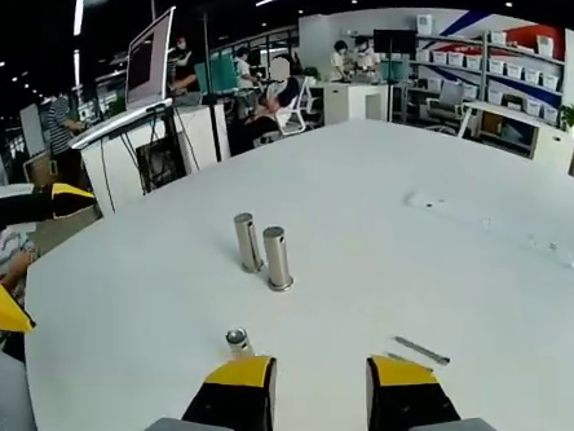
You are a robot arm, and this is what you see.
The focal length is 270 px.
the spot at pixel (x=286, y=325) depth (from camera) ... 23.0 cm
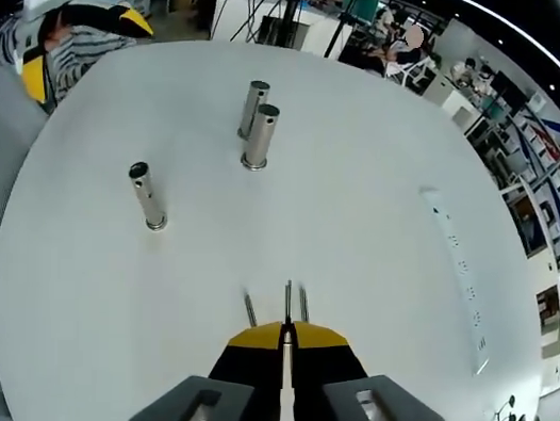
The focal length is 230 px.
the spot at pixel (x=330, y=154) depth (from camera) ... 27.4 cm
